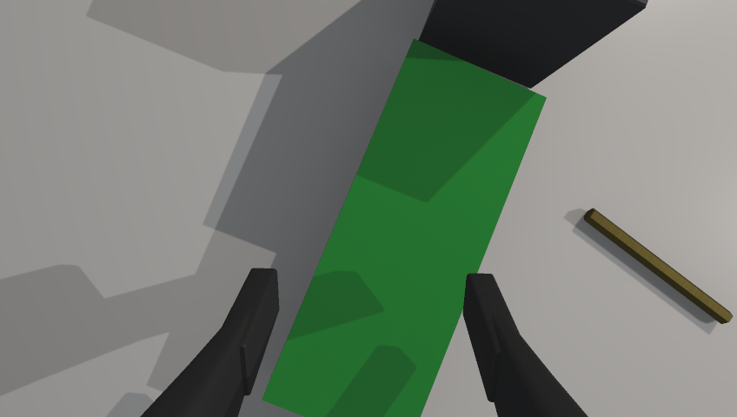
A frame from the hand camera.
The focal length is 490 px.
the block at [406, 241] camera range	6 inches
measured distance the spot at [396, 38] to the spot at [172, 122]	4 inches
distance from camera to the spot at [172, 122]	7 inches
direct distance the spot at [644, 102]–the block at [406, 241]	5 inches
